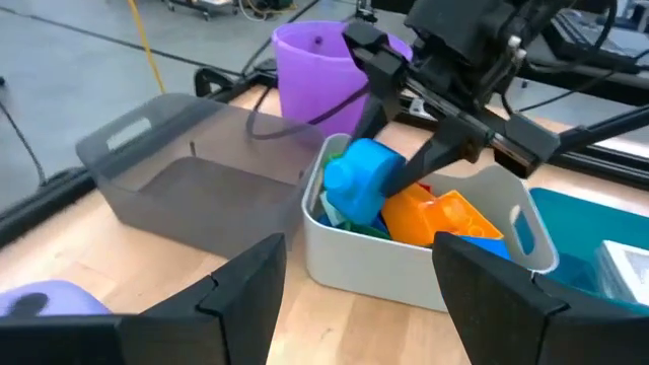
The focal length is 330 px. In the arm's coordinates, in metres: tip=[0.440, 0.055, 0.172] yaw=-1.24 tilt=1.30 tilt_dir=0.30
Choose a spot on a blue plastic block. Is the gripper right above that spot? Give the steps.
Blue plastic block: at (360, 180)
Where the gripper would land: below the picture
Gap right in the picture ≈ 0.023 m
Gap up in the picture ≈ 0.134 m
Picture right, in the arm's axes = (cos(yaw), sin(yaw)) = (cos(-1.24), sin(-1.24)) = (0.325, -0.946)
Picture up, in the arm's axes = (-sin(yaw), cos(yaw)) = (0.946, 0.325)
Move = gap right * picture right + gap up * picture up = 0.023 * (0.325, -0.946) + 0.134 * (0.946, 0.325) = (0.134, 0.022) m
New position = tip + move = (0.440, 0.055) + (0.134, 0.022) = (0.574, 0.077) m
Distance to move = sqrt(0.134^2 + 0.022^2) = 0.136 m
Lined up (within 0.02 m)? 0.136 >= 0.02, so no
